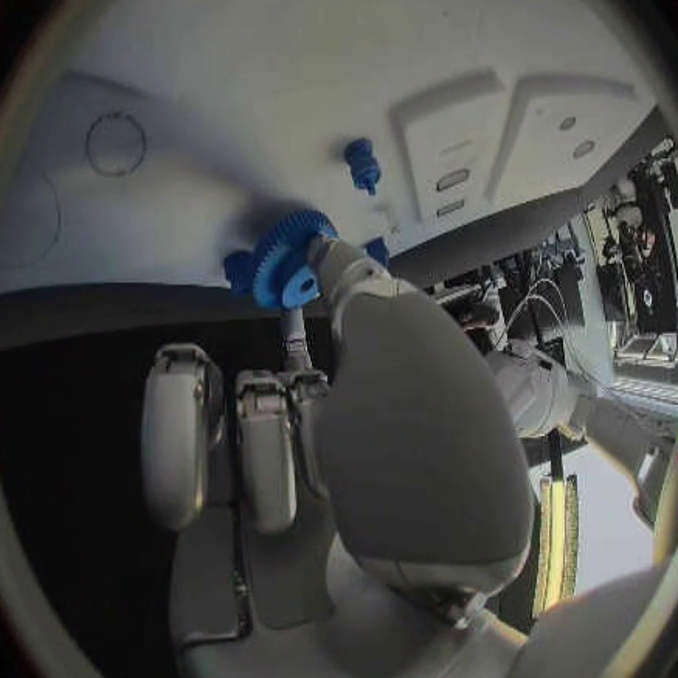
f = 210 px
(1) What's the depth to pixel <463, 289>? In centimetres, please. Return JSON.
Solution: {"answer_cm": 130}
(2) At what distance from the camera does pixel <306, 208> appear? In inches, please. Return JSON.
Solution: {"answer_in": 5}
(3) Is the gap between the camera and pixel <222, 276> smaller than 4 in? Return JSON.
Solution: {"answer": false}
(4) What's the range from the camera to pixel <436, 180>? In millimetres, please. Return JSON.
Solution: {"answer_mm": 108}
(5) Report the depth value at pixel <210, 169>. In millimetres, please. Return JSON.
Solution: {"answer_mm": 67}
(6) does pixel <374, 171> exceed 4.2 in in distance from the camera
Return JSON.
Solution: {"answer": false}
